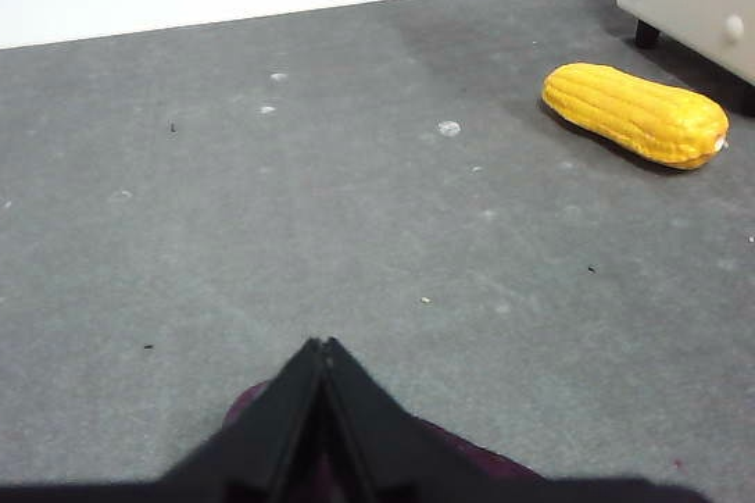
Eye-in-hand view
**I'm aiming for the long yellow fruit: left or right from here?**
Right

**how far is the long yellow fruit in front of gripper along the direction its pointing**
~0.254 metres

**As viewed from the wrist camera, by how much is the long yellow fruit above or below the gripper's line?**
0.001 metres up

